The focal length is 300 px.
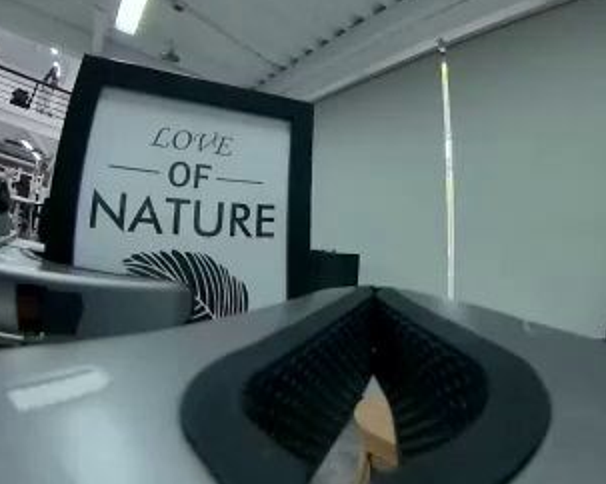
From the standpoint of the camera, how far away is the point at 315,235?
278.6 cm

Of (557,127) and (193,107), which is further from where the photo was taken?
(557,127)

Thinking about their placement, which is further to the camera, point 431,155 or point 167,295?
point 431,155

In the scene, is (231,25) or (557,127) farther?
(231,25)

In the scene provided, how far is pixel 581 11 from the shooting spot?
902mm

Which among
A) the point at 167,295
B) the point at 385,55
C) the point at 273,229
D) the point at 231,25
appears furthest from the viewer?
the point at 231,25

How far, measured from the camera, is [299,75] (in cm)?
276.8

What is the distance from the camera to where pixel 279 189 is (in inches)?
7.94

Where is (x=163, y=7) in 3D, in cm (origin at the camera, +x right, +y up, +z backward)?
(-138.1, 194.1, -212.5)

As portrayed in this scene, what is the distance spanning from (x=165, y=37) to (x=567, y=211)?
3692mm

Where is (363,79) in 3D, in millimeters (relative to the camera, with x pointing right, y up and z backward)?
(500, 1431, -2377)

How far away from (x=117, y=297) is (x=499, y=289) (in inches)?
69.73

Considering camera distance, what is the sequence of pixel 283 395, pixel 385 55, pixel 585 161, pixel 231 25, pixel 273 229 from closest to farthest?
pixel 283 395, pixel 273 229, pixel 585 161, pixel 385 55, pixel 231 25

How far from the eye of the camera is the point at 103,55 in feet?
9.129

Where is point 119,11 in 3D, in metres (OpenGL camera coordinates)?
(-1.522, 1.586, -1.767)

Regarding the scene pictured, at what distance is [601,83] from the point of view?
92.3 centimetres

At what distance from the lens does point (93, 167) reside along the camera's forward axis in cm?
16.2

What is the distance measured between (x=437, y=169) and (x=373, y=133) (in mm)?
705

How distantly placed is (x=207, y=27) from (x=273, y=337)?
317.4cm

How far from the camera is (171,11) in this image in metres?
2.170

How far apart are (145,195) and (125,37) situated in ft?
12.304

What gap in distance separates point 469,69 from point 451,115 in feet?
1.152

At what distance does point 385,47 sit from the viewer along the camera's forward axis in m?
1.980
